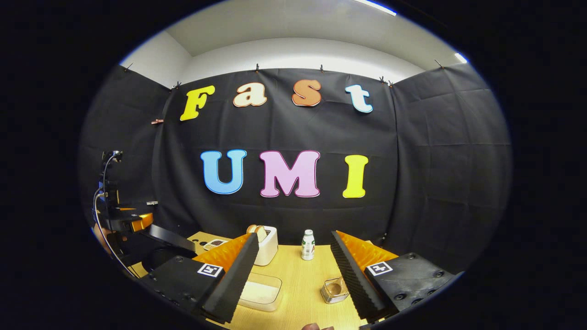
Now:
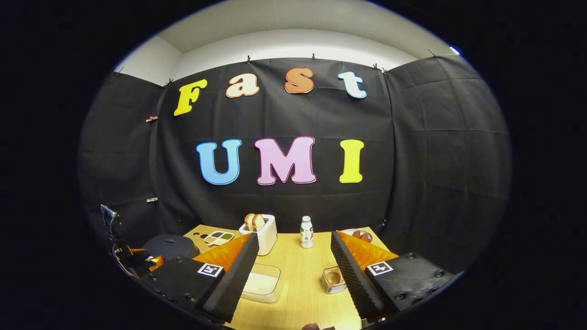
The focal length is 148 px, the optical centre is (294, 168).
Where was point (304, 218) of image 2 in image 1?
[307, 231]
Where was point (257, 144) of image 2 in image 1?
[262, 156]
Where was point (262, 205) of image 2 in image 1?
[264, 217]
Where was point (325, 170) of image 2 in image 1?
[329, 185]
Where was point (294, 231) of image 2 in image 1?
[296, 243]
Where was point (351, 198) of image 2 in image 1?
[353, 212]
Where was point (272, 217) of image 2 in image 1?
[274, 229]
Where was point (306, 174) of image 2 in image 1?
[309, 188]
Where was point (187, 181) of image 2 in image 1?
[190, 188]
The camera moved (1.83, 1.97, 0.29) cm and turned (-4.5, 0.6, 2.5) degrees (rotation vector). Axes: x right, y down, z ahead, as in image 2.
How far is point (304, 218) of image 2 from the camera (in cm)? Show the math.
Same point in image 1: (307, 231)
Lens distortion: too large to triangulate
Estimated depth: about 64.4 cm
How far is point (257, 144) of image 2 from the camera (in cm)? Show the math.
Same point in image 1: (262, 156)
Lens distortion: small
With the camera's turn undone = (262, 156) rotated by (4.5, -0.6, -2.5) degrees = (259, 146)
Parallax in x = 259 - 257 = 2 px, too small to triangulate
Estimated depth: about 86.8 cm
